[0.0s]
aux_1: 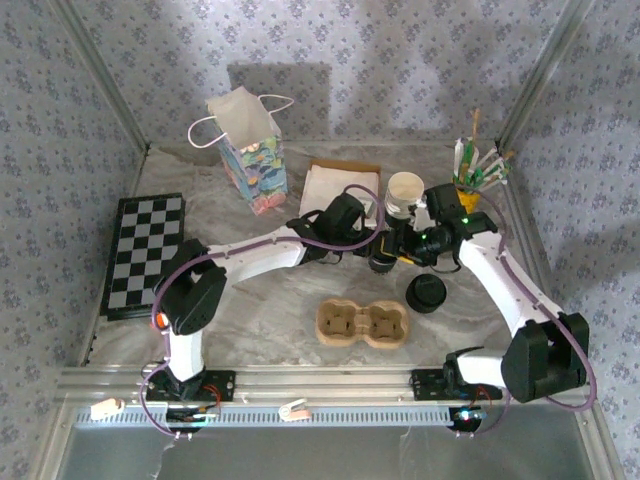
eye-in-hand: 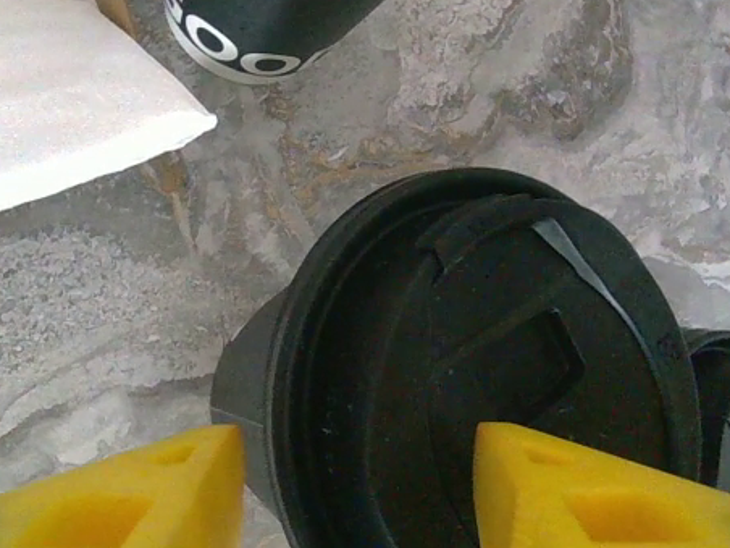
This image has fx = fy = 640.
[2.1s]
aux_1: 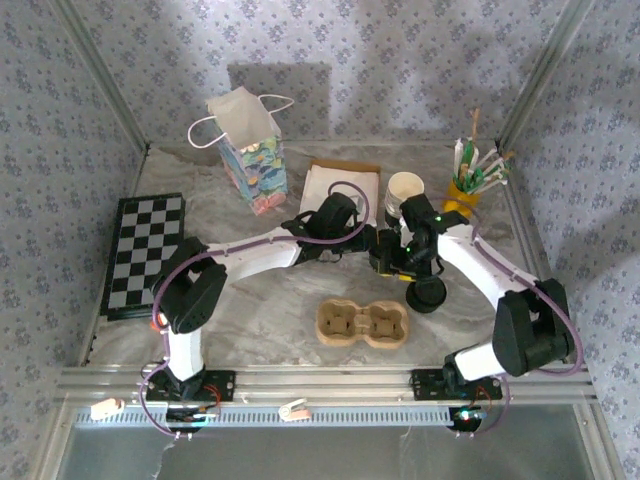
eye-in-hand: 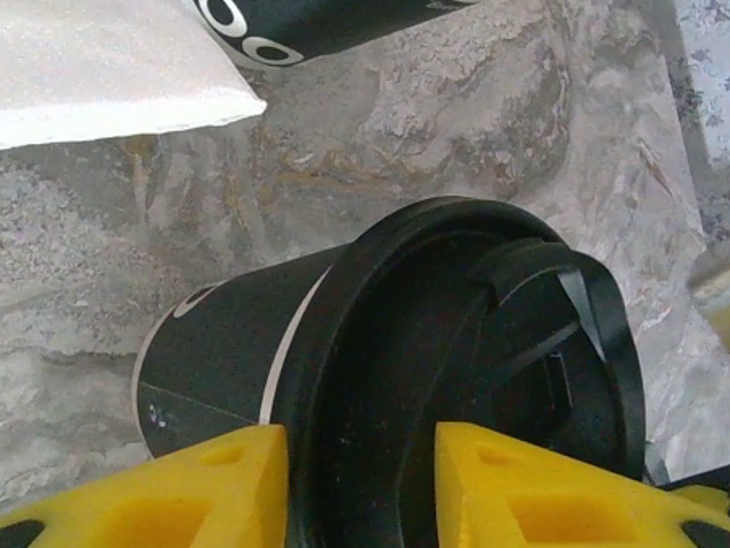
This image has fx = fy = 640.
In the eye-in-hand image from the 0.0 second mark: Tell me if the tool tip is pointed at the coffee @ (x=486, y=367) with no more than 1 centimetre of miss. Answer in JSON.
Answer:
{"result": false}
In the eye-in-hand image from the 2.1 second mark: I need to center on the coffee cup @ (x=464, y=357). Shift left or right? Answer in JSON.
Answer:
{"result": "right"}
